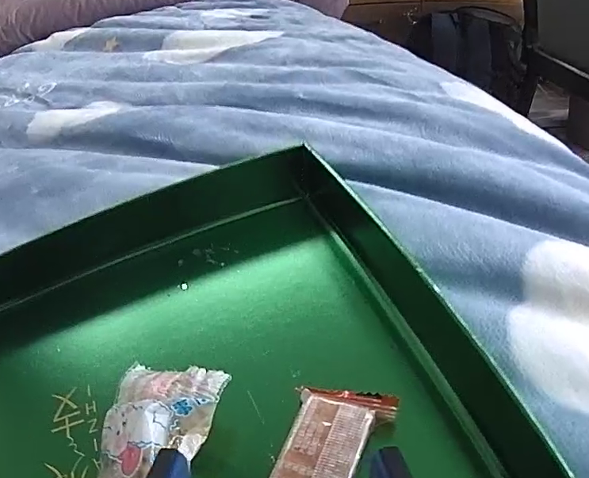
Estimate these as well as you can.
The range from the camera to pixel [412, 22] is 1403 mm.
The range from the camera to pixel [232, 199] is 255 mm.
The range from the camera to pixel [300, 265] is 228 mm.
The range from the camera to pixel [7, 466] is 158 mm.
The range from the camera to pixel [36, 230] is 282 mm.
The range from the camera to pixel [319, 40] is 556 mm.
